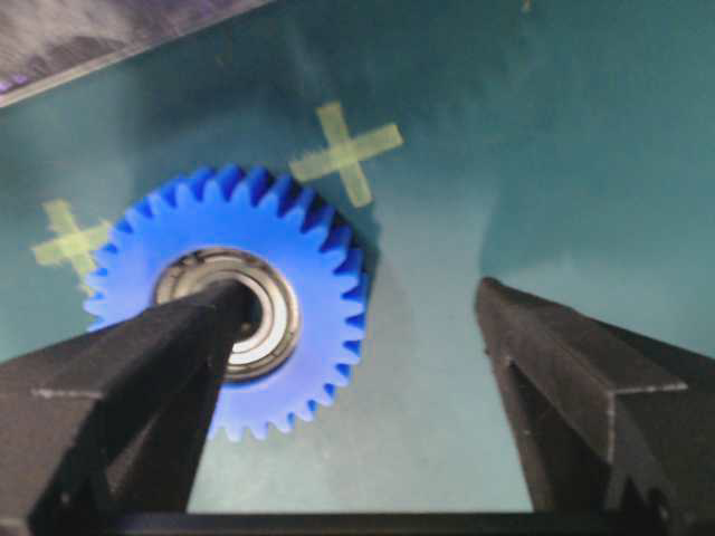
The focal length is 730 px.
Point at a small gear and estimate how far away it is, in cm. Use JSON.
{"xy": [303, 257], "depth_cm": 15.9}
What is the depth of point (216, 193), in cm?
15.5
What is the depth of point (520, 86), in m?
0.16
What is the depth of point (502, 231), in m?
0.17
